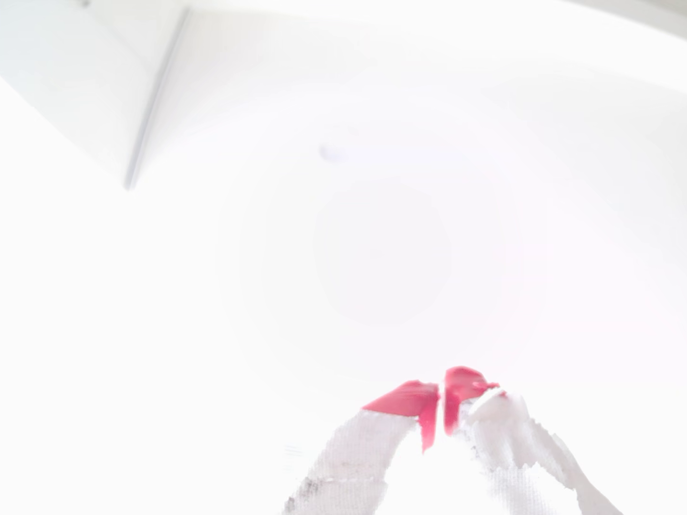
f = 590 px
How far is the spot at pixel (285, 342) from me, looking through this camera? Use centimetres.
It's about 26.6 centimetres away.
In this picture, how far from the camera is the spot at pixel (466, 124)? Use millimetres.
I'd estimate 260 millimetres.
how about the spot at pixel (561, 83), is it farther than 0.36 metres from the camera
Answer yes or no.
No.
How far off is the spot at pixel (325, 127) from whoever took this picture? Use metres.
I'd estimate 0.264 metres.
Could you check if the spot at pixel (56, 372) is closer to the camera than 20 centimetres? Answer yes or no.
No.
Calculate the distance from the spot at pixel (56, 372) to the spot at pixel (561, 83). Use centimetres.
Just about 30.4 centimetres.
